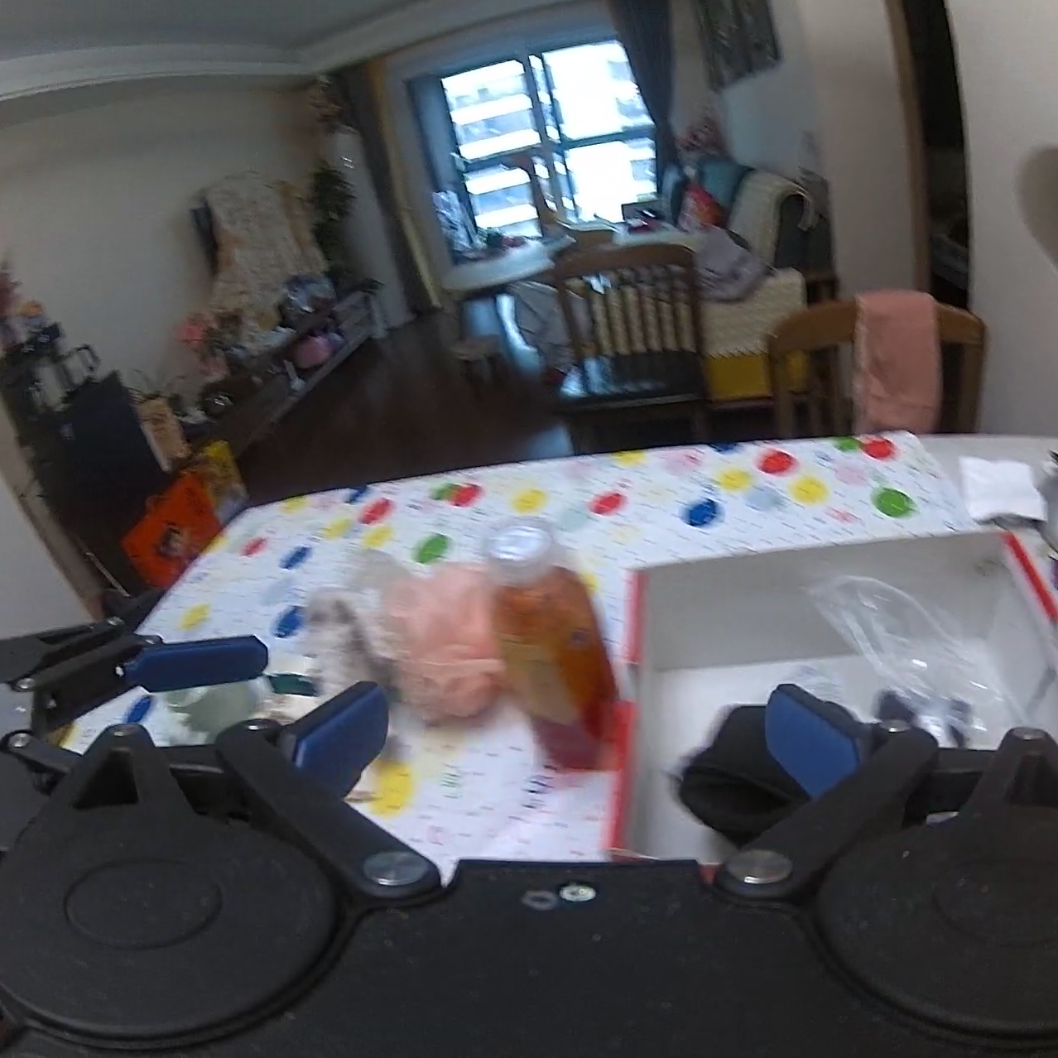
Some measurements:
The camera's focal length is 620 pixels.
Input: What does the orange-filled bottle measure across? (in m) Answer in JSON.
Output: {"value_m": 0.060}
Input: what depth is the orange-filled bottle at
(in m) Answer in JSON.
Output: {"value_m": 0.342}
